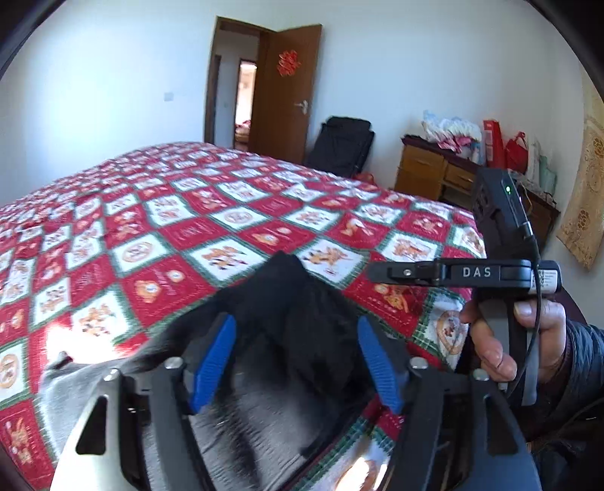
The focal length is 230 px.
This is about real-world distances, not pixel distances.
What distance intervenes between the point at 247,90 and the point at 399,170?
4074 millimetres

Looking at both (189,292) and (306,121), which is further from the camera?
(306,121)

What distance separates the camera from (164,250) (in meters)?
0.299

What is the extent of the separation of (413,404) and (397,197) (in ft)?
1.684

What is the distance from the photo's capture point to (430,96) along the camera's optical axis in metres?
1.364

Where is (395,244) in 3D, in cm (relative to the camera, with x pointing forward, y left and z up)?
(32.8, -15.4, 1.9)

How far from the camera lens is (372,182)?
6.434ft

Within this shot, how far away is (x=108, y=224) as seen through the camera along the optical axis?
34.8 cm

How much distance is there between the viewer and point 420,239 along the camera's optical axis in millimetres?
331

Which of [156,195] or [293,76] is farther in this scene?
[293,76]

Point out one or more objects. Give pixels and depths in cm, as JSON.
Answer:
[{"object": "wooden desk", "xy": [434, 169], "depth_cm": 120.4}, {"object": "open brown door", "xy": [287, 94], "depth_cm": 217.0}, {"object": "red patterned bedspread", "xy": [158, 227], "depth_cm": 35.6}, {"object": "black suitcase", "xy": [343, 147], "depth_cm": 200.9}]

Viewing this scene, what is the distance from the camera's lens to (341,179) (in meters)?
0.733

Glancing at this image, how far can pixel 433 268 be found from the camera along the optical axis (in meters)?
0.138

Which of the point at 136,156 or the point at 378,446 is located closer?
the point at 378,446

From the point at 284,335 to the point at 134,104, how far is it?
8.025 feet

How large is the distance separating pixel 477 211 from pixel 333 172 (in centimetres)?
204.5

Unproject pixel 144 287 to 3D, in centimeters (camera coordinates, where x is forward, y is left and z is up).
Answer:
(23.3, 18.0, -3.6)

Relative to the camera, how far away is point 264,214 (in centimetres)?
43.5
